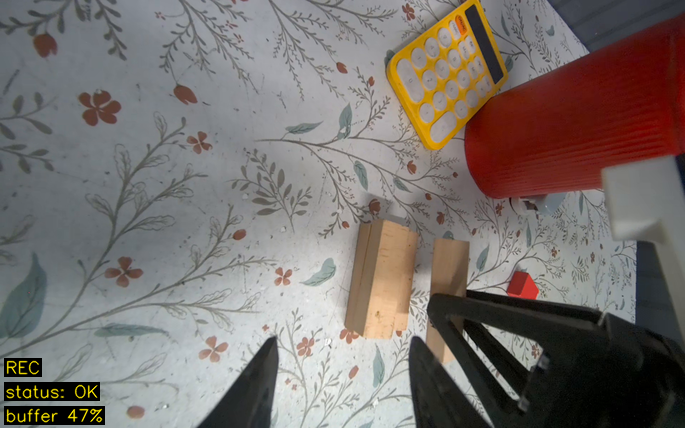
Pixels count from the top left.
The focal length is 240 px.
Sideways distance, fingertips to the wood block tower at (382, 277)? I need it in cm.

2.9cm right

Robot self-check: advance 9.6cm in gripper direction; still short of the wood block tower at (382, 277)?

no

